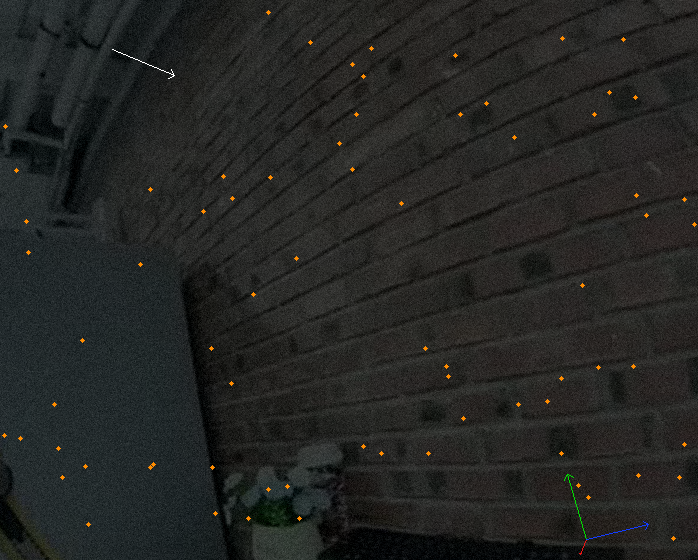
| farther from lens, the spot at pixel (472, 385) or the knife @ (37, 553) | The spot at pixel (472, 385). |
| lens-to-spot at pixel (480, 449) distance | 495 millimeters. |
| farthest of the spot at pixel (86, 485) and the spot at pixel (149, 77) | The spot at pixel (149, 77). |
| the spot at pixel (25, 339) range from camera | 534 millimeters. |
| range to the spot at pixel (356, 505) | 591 millimeters. |
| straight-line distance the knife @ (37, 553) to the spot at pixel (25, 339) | 626 millimeters. |
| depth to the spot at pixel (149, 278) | 831 millimeters. |
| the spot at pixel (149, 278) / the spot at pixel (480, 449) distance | 816 millimeters. |
